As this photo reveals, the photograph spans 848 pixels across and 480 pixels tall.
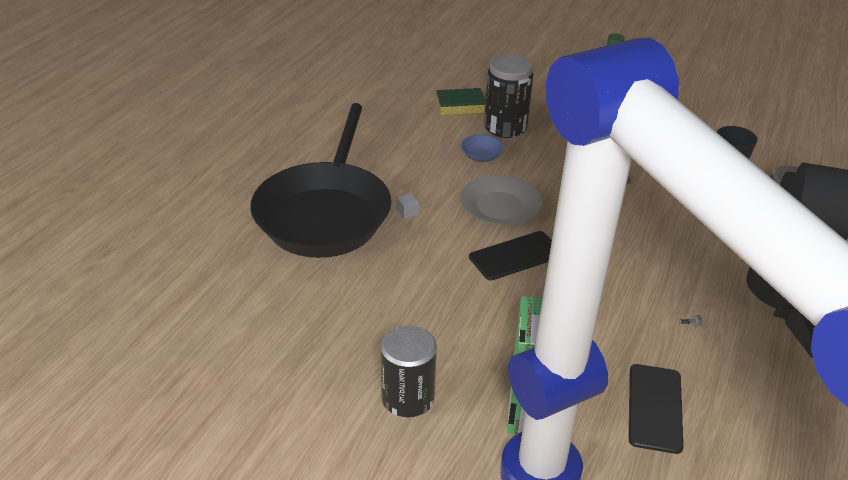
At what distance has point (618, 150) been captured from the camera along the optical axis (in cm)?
76.6

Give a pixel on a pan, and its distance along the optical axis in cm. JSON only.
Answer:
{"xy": [322, 203], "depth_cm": 155.2}

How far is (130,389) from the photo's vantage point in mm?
1215

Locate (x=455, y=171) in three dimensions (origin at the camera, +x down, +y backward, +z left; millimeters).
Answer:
(-130, -1646, -60)

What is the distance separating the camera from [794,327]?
1.146 meters

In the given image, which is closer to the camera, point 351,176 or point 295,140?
point 351,176

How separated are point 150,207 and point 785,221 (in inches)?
46.15

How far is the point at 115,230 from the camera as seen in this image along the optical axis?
1.487 metres

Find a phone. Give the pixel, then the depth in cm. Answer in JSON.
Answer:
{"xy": [512, 255], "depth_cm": 144.6}

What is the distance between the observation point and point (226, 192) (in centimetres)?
157.9

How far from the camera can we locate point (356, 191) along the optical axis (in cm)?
157.3

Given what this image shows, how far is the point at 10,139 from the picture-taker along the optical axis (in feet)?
5.571

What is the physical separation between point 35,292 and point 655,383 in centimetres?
95.3

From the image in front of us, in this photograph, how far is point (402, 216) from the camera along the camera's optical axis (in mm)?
1532

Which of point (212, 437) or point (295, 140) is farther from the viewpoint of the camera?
point (295, 140)

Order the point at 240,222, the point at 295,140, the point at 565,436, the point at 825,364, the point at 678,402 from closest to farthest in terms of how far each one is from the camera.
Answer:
the point at 825,364, the point at 565,436, the point at 678,402, the point at 240,222, the point at 295,140

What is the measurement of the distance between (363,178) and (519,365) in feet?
2.203

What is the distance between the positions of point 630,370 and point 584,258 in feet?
1.527

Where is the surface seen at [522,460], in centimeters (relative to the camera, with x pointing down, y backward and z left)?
(27.3, -108.0, -12.2)
